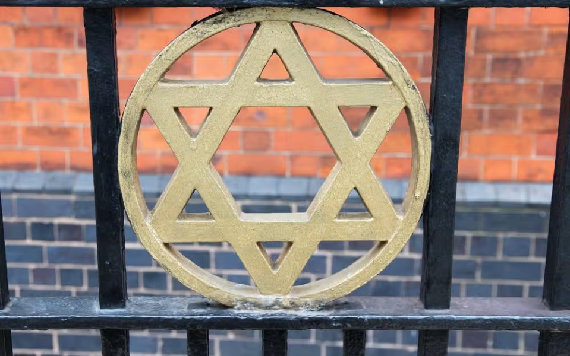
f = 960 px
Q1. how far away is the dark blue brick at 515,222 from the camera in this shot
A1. Approximately 3.118 meters.

